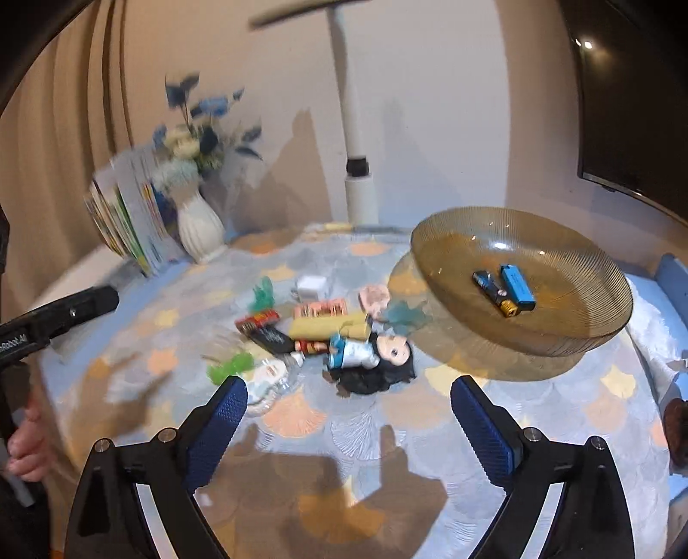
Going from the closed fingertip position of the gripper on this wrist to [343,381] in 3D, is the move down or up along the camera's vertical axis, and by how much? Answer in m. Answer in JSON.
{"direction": "down", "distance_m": 0.027}

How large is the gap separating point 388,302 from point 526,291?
0.170 m

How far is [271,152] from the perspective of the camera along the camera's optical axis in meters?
0.457

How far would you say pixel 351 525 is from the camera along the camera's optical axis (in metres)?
0.126

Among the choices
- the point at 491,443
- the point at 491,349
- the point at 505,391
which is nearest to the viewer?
the point at 491,443

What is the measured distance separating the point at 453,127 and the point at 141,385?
0.576m

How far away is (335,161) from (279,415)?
0.427 m

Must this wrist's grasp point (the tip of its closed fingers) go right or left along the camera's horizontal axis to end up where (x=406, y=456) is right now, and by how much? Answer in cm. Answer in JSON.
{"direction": "right", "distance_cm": 4.2}

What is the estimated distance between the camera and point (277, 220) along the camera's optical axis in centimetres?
55.5

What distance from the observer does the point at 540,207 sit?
0.363 m

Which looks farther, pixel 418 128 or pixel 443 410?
pixel 418 128

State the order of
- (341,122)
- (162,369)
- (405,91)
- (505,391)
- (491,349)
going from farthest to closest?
1. (341,122)
2. (405,91)
3. (162,369)
4. (491,349)
5. (505,391)

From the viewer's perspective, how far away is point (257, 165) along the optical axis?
48.3 cm

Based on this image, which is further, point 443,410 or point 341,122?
point 341,122

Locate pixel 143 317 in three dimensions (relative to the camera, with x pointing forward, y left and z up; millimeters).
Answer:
(341, 333, -24)

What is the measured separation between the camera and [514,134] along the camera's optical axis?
306mm

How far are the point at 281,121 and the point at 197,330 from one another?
0.402 m

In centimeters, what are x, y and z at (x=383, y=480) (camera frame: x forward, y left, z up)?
(15.0, -2.5, -12.2)

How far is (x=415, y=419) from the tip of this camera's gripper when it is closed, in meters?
0.093

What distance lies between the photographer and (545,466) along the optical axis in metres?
0.047

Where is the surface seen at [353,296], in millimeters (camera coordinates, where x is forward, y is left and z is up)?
(317, -7, 7)

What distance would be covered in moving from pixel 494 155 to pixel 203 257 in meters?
0.569

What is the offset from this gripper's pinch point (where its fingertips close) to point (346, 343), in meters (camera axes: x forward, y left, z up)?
(0.075, 0.001, 0.004)

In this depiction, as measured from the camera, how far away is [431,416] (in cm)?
18.4

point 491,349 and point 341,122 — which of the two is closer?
point 491,349

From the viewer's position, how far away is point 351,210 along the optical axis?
1.304 ft

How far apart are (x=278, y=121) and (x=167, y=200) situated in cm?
29.6
